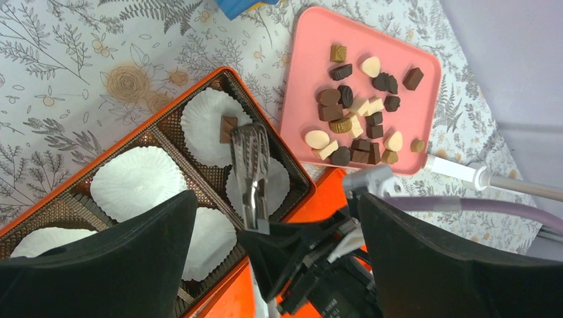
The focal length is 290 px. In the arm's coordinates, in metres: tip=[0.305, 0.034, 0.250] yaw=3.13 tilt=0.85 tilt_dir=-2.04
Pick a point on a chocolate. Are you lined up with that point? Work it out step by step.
Chocolate: pixel (338, 73)
Going straight down, the gripper lands at: (199, 156)
Gap right in the picture ~ 0.204 m
Gap up in the picture ~ 0.113 m
Picture right, in the arm's axes = (cos(yaw), sin(yaw)) = (cos(3.13), sin(3.13)) = (-1.000, 0.012)
Picture up, in the arm's axes = (-sin(yaw), cos(yaw)) = (-0.012, -1.000)
Move = gap right * picture right + gap up * picture up = 0.204 * (-1.000, 0.012) + 0.113 * (-0.012, -1.000) = (-0.205, -0.111) m
Goal = tip + move = (0.305, 0.034) + (-0.205, -0.111) = (0.100, -0.077) m
Length of the move = sqrt((-0.205)**2 + (-0.111)**2) = 0.233 m
Lined up (within 0.02 m)? 0.233 >= 0.02, so no
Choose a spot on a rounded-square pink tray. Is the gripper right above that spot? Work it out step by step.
Rounded-square pink tray: pixel (325, 29)
Going straight down, the gripper lands at: (199, 156)
Gap right in the picture ~ 0.189 m
Gap up in the picture ~ 0.177 m
Picture right, in the arm's axes = (cos(yaw), sin(yaw)) = (cos(3.13), sin(3.13)) = (-1.000, 0.012)
Picture up, in the arm's axes = (-sin(yaw), cos(yaw)) = (-0.012, -1.000)
Move = gap right * picture right + gap up * picture up = 0.189 * (-1.000, 0.012) + 0.177 * (-0.012, -1.000) = (-0.191, -0.175) m
Goal = tip + move = (0.305, 0.034) + (-0.191, -0.175) = (0.114, -0.141) m
Length of the move = sqrt((-0.191)**2 + (-0.175)**2) = 0.259 m
Lined up (within 0.02 m)? 0.259 >= 0.02, so no
